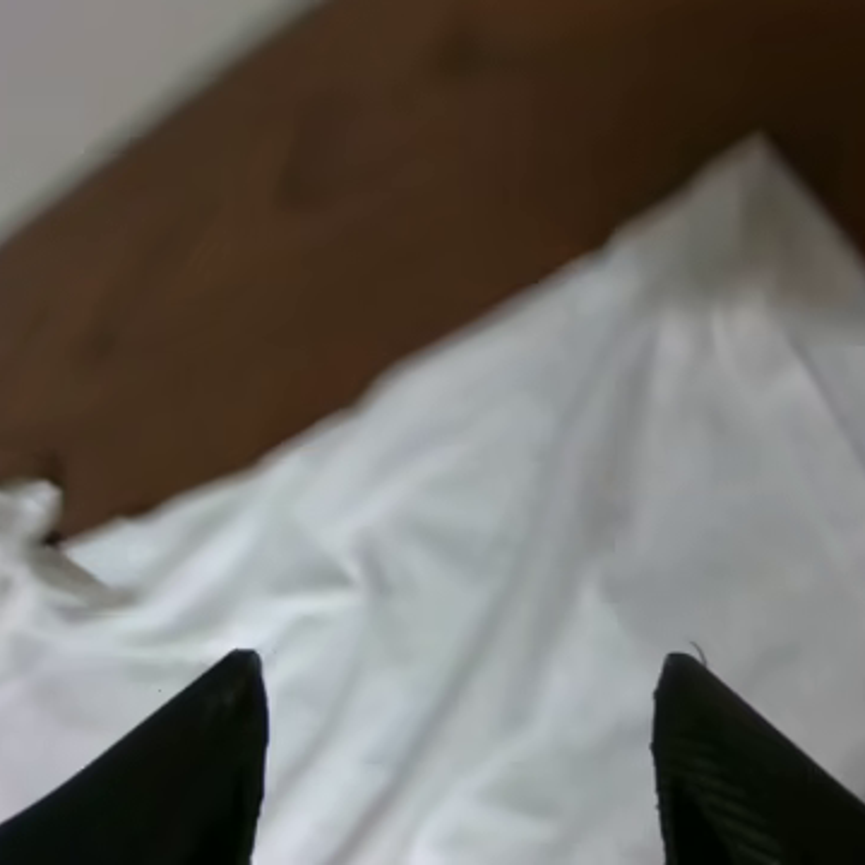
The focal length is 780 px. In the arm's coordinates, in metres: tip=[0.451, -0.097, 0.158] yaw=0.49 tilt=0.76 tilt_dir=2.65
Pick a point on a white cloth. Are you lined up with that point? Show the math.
White cloth: at (673, 469)
Where the gripper would land if it went straight down: (713, 629)
Offset right in the image: about -0.010 m
Offset up in the image: about 0.049 m
Image right, in the arm's axes = (cos(yaw), sin(yaw)) = (cos(0.49), sin(0.49)) = (0.882, 0.471)
Image up, in the arm's axes = (-sin(yaw), cos(yaw)) = (-0.471, 0.882)
Move = offset right * image right + offset up * image up = -0.010 * (0.882, 0.471) + 0.049 * (-0.471, 0.882) = (-0.032, 0.039) m
Target = tip + move = (0.451, -0.097) + (-0.032, 0.039) = (0.419, -0.058) m
Distance to move = sqrt((-0.032)^2 + 0.039^2) = 0.050 m
Lined up (within 0.02 m)? 0.050 >= 0.02, so no
